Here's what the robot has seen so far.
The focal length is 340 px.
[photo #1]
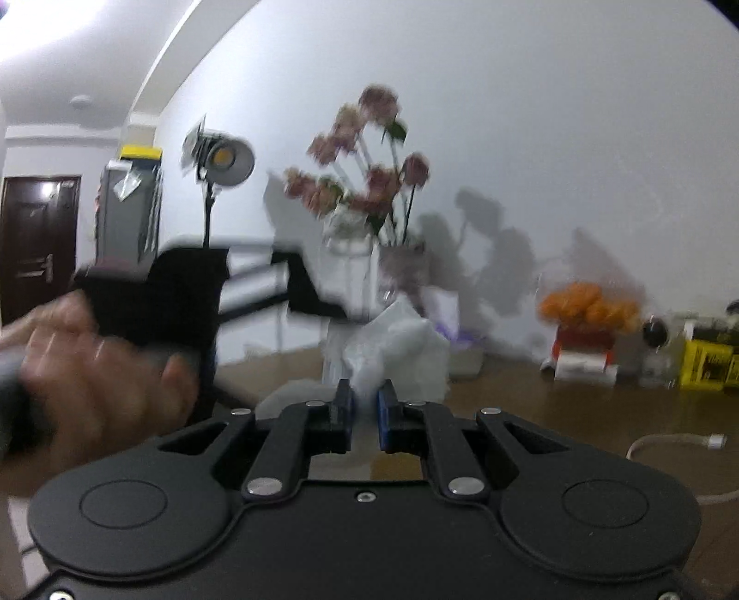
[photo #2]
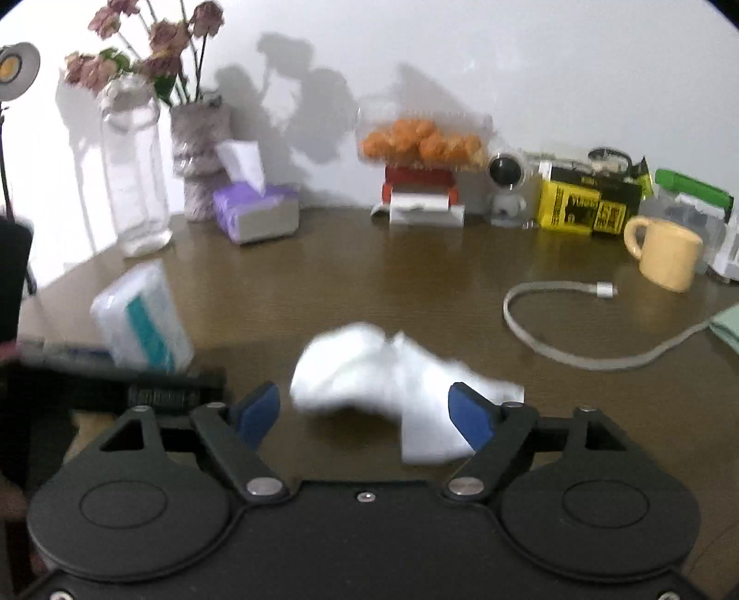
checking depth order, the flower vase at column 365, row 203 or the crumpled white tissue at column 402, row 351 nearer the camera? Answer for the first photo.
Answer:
The crumpled white tissue
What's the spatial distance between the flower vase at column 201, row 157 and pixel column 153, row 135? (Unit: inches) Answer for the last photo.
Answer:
4.9 inches
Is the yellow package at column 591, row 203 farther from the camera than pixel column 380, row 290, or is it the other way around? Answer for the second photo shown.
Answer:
The yellow package at column 591, row 203
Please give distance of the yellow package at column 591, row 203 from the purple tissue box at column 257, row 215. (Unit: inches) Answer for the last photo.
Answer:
20.8 inches
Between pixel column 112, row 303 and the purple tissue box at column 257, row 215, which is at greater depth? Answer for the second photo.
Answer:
The purple tissue box at column 257, row 215
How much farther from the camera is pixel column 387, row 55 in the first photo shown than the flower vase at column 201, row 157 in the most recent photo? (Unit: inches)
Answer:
11.6 inches
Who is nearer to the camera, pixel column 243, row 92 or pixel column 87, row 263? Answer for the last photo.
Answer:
Pixel column 87, row 263
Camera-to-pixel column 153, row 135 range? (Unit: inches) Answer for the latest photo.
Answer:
16.5 inches
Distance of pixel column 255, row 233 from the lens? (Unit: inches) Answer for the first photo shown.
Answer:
53.5 inches
